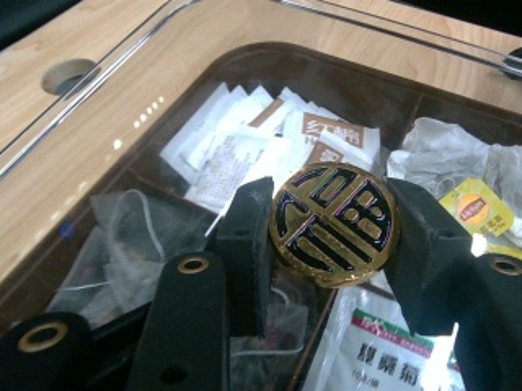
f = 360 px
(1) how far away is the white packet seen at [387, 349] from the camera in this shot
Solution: 14.7 cm
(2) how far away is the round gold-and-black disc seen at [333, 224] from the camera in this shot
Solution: 9.0 cm
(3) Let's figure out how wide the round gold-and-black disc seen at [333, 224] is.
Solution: 3.2 cm
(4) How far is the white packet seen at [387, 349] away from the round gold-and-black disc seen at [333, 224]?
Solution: 8.5 cm
